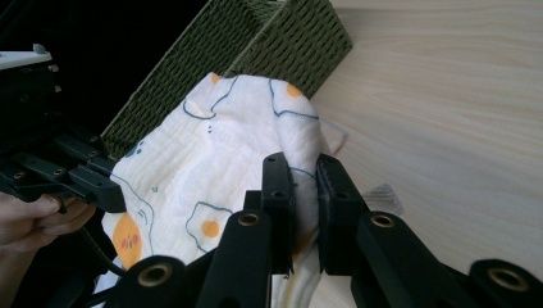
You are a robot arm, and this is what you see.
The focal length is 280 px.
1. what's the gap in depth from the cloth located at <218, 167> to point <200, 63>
The additional distance from the camera to point <200, 63>, beyond the cloth located at <218, 167>, is 39.7 cm.
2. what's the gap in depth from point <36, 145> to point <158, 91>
The additional distance from the camera to point <158, 91>, beyond point <36, 145>, is 31.2 cm.
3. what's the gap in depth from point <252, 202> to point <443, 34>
The additional distance from the camera to point <443, 34>, beyond point <252, 202>, is 22.5 cm.
